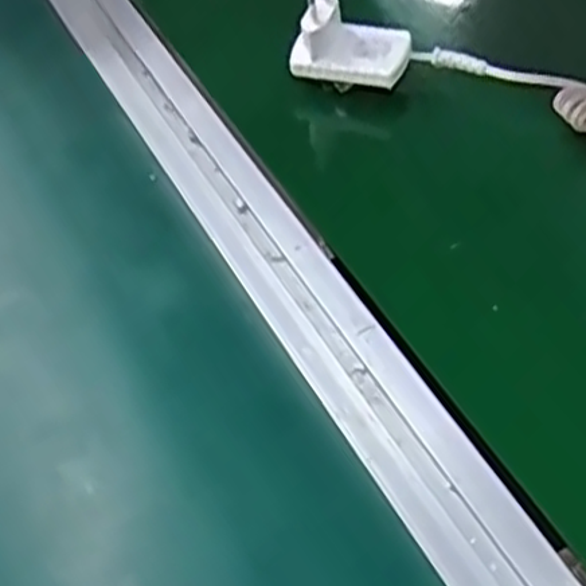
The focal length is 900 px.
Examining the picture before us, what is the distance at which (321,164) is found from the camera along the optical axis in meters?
0.534

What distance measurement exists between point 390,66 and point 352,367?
0.188 metres

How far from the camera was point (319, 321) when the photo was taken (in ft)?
1.288

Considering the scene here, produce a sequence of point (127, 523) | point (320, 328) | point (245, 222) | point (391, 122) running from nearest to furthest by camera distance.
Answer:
point (127, 523) → point (320, 328) → point (245, 222) → point (391, 122)

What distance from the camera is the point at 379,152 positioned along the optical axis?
51.8cm

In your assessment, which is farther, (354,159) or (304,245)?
(354,159)

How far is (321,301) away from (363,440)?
7.7 centimetres

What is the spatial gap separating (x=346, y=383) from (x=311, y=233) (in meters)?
0.096

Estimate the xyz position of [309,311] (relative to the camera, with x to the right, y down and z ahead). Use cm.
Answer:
(0.7, 0.8, 39.8)

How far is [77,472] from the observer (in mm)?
357

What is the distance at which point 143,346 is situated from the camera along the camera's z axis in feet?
1.276

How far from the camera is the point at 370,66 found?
0.485m

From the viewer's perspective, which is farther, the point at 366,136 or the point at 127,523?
the point at 366,136

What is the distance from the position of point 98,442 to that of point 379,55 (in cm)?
25.4

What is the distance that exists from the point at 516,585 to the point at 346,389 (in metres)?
0.105

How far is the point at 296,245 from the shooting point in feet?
1.387

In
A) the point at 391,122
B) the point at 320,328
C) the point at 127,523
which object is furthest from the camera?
the point at 391,122

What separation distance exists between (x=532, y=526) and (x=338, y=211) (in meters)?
0.277

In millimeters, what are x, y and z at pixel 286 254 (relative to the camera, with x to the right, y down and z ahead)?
(-3, -17, 422)

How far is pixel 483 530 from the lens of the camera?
0.317 m

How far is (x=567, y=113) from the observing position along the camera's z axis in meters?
0.460

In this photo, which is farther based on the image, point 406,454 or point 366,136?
point 366,136

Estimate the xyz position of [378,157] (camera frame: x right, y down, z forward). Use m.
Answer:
(0.049, -0.077, 0.521)
